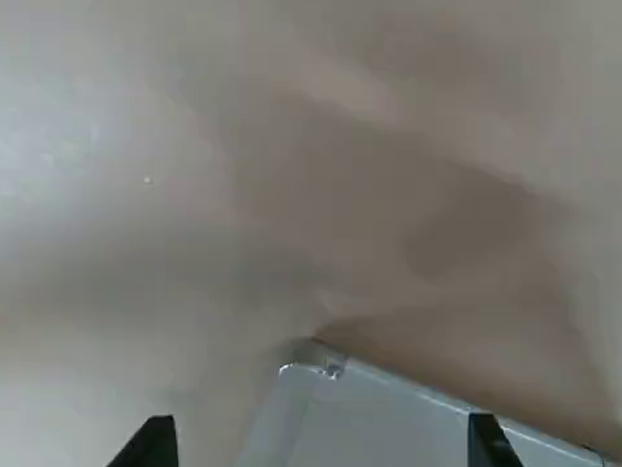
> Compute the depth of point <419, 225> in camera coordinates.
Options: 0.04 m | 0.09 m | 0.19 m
0.19 m
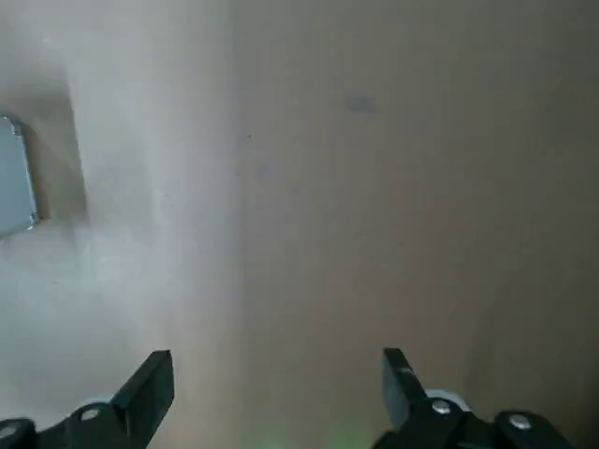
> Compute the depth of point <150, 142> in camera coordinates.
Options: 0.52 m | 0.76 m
0.52 m
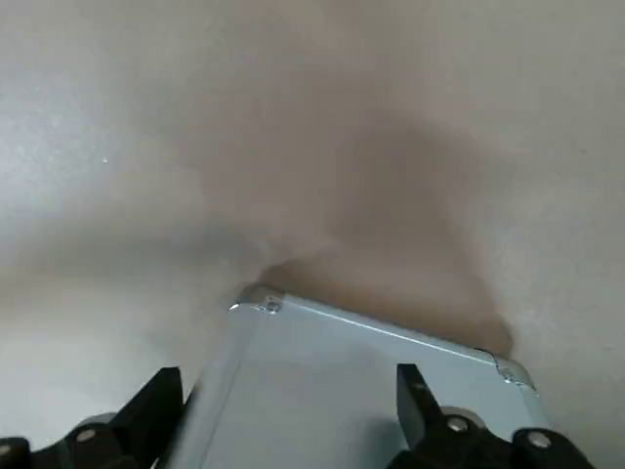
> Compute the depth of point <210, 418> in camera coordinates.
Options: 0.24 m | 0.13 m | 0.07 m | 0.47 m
0.13 m
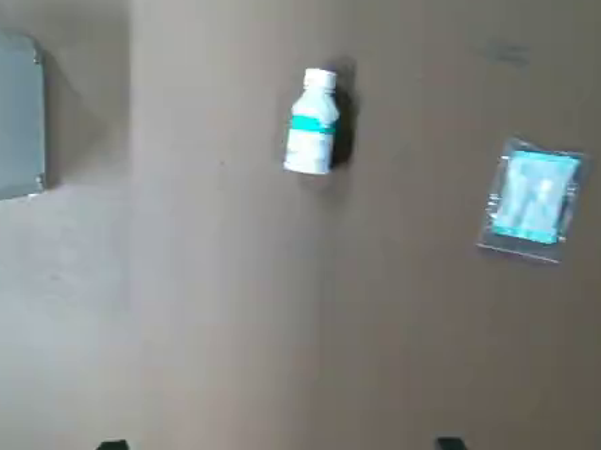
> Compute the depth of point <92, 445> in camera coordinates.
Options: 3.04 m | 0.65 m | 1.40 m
0.65 m
